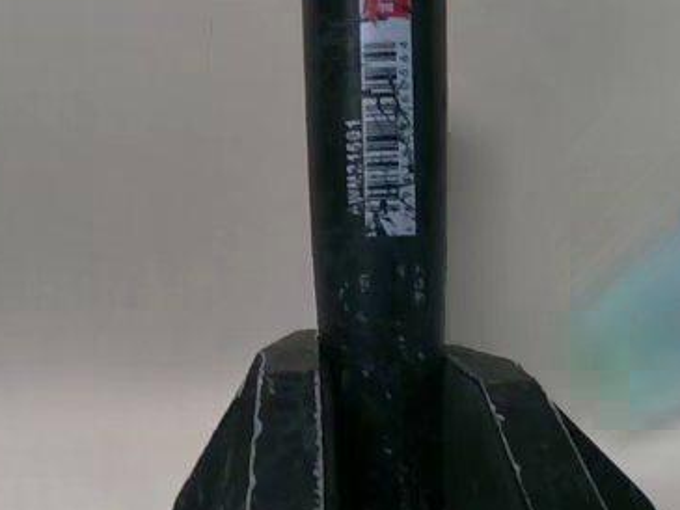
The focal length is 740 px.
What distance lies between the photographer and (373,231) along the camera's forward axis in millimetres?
86

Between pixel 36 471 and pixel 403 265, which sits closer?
pixel 403 265

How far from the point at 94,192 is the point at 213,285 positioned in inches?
1.01

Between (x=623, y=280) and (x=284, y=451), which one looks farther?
(x=623, y=280)

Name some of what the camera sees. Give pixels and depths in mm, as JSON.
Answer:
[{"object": "red marker", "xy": [373, 205], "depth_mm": 86}]

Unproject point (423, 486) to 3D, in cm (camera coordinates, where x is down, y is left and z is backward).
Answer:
(2.8, -1.0, -8.9)

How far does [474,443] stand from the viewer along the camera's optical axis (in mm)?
79

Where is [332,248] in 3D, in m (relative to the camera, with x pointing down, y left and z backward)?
(-0.001, 0.001, -0.088)

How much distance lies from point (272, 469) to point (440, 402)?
31 mm

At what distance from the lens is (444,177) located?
90mm

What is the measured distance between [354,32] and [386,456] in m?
0.050

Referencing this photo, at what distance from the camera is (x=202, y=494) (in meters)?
0.064

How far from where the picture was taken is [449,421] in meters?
0.088

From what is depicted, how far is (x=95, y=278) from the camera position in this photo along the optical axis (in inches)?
4.82

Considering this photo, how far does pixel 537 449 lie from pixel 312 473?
22 mm

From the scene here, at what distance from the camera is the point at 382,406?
0.087m

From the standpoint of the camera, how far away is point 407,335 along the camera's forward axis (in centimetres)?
8.7
